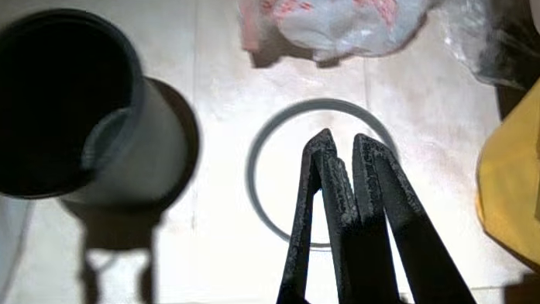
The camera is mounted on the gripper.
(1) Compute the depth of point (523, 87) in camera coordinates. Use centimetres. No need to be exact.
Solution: 77
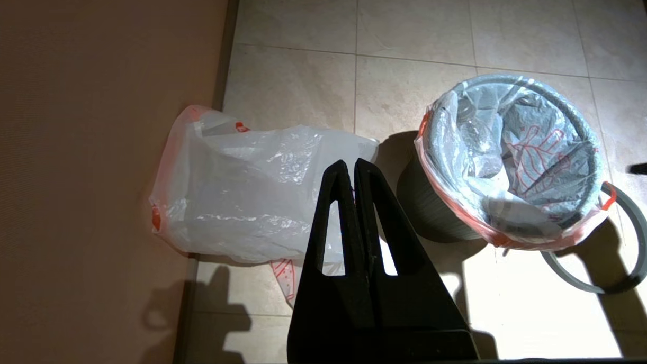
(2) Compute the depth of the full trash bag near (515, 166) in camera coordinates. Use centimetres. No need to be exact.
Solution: 61
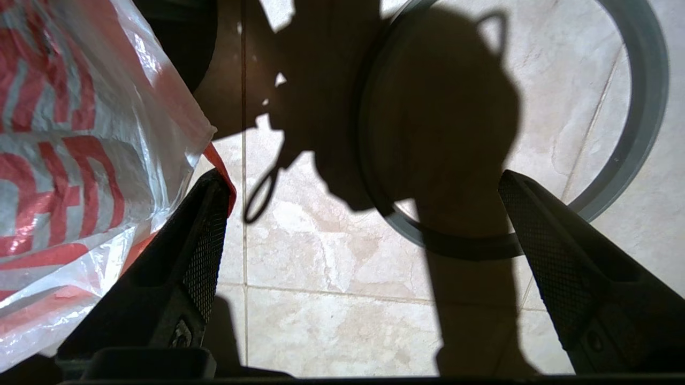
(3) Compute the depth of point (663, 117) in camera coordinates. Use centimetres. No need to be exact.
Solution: 30
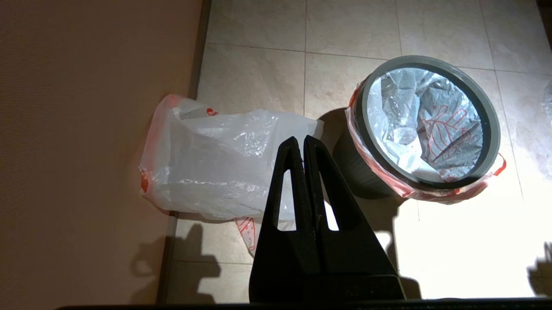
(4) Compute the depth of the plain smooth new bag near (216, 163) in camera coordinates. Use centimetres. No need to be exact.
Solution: 48
